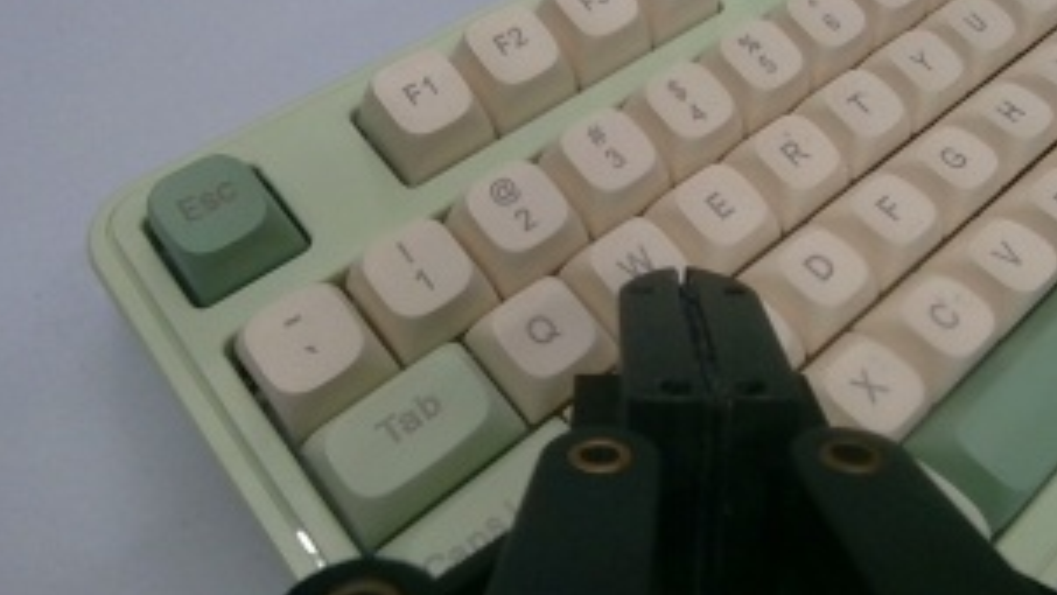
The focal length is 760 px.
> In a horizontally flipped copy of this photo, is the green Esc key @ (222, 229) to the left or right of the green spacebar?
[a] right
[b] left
[a] right
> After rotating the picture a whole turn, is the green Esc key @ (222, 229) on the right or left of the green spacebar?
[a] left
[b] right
[a] left
